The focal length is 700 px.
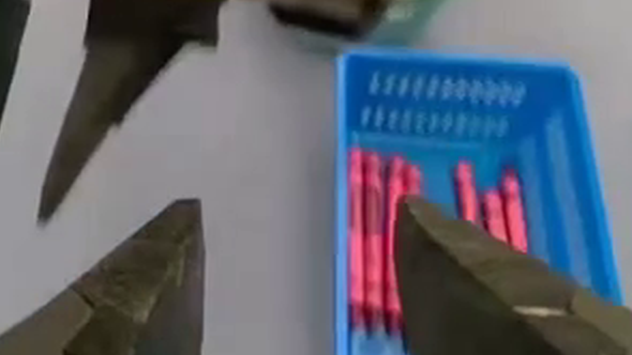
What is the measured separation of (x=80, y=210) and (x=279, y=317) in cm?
11.1

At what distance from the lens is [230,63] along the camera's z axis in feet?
1.265

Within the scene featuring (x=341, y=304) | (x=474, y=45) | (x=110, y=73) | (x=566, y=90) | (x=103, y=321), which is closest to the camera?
(x=103, y=321)

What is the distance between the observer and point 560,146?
1.114ft

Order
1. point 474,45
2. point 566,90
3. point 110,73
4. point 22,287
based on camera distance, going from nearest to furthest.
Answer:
point 110,73, point 22,287, point 566,90, point 474,45

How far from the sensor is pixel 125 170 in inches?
13.79

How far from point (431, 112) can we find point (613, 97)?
116mm

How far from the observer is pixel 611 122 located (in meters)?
0.399

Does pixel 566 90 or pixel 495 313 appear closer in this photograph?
pixel 495 313

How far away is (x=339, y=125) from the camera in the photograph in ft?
1.012

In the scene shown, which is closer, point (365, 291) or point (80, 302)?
point (80, 302)

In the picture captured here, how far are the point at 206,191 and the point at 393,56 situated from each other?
11.3 cm

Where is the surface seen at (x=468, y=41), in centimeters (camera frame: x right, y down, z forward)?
(8.7, -8.0, 41.2)

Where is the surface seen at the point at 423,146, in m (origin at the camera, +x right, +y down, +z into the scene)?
(0.055, -0.017, 0.376)

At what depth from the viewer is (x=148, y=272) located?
78 millimetres

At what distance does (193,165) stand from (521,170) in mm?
167

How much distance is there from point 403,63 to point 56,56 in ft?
0.628

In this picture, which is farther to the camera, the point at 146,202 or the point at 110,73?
the point at 146,202

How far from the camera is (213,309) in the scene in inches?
12.84

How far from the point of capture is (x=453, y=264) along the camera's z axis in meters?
0.086

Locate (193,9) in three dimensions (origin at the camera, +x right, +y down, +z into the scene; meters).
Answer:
(-0.032, -0.045, 0.180)

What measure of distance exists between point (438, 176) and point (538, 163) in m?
0.048

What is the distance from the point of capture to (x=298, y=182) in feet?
1.181
